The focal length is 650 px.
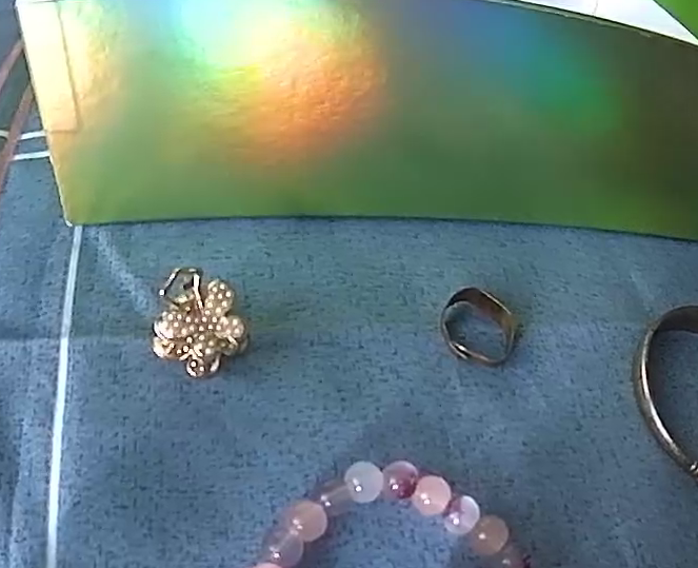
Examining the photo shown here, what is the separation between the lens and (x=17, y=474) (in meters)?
0.12

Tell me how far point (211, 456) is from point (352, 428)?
0.03 meters

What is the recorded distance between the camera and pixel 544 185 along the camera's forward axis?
7.45 inches

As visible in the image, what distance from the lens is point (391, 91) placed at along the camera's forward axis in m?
0.16

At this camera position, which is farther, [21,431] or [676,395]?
[676,395]

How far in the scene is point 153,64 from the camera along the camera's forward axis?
14.3 cm

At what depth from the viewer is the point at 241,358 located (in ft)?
0.50

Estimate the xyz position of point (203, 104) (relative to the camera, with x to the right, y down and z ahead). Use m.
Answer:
(-0.034, -0.045, 0.154)

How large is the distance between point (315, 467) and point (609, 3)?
33.8cm

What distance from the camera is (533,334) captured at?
0.563 feet

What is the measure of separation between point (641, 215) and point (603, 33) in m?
0.07

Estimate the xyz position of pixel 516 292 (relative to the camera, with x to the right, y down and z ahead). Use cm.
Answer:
(4.8, 0.1, 18.2)

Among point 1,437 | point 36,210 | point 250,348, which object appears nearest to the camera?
point 1,437

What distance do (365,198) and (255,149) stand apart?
3.6cm

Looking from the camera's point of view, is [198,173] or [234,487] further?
[198,173]

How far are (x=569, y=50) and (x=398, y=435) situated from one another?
0.350ft

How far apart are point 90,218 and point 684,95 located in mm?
176

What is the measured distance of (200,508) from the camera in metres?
0.12

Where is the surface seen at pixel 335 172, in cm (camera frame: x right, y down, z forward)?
(-0.3, -3.1, 17.6)

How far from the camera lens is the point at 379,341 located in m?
0.16

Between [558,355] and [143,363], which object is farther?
[558,355]

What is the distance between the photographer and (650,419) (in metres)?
0.15

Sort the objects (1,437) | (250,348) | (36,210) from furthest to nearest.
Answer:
1. (36,210)
2. (250,348)
3. (1,437)
